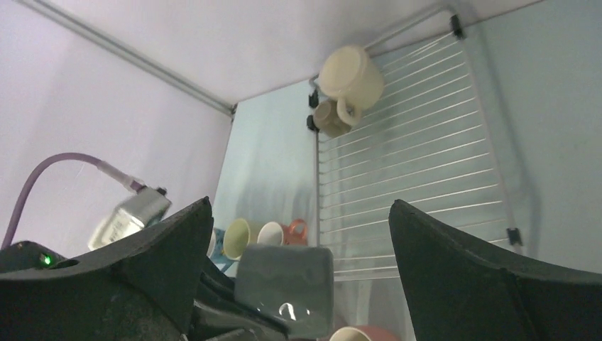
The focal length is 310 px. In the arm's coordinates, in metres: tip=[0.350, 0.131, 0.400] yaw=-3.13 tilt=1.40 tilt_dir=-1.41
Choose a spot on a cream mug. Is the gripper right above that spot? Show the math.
Cream mug: at (352, 81)
Going straight down, the gripper lands at: (485, 277)
Error right in the picture: about -0.105 m
Error up in the picture: about 0.316 m
Picture right, in the arm's axes = (cos(yaw), sin(yaw)) = (cos(-3.13), sin(-3.13)) = (-1.000, -0.012)
Picture up, in the arm's axes = (-sin(yaw), cos(yaw)) = (0.012, -1.000)
Move = error right * picture right + error up * picture up = -0.105 * (-1.000, -0.012) + 0.316 * (0.012, -1.000) = (0.109, -0.315) m
New position = tip + move = (0.350, 0.131) + (0.109, -0.315) = (0.459, -0.184) m
Length of the move = sqrt(0.109^2 + (-0.315)^2) = 0.333 m
Lined up (within 0.02 m)? 0.333 >= 0.02, so no
